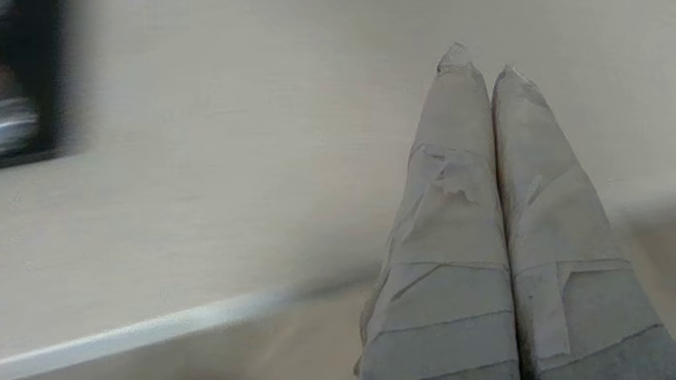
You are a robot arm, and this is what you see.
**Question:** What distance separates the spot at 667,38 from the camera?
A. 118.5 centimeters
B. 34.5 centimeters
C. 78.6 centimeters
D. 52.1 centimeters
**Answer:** D. 52.1 centimeters

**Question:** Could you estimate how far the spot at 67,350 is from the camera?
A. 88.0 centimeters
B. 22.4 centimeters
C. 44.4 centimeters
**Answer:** C. 44.4 centimeters

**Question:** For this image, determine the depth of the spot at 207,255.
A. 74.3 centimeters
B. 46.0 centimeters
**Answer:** B. 46.0 centimeters

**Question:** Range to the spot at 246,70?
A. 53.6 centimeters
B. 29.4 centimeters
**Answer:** A. 53.6 centimeters

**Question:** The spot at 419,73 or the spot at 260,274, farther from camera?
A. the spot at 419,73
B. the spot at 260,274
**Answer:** A. the spot at 419,73

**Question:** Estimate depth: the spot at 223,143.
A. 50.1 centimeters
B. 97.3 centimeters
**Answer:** A. 50.1 centimeters

